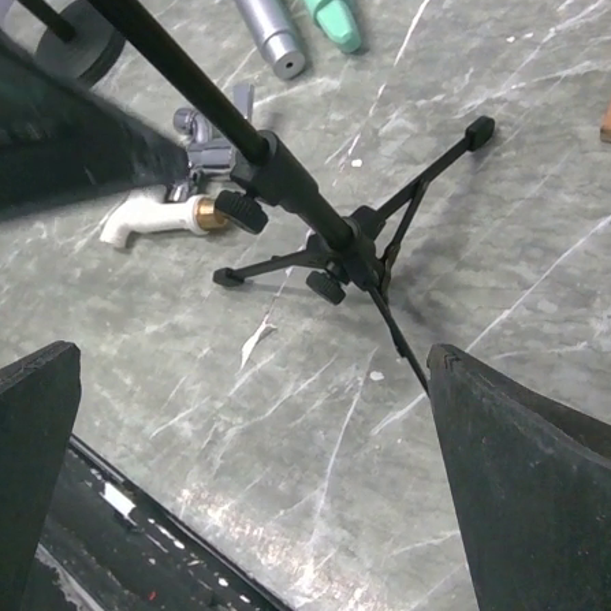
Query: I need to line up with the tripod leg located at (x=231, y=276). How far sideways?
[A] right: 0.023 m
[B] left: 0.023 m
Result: [B] left: 0.023 m
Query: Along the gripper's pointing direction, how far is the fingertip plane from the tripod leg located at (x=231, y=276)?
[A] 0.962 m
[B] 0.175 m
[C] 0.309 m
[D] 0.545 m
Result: [B] 0.175 m
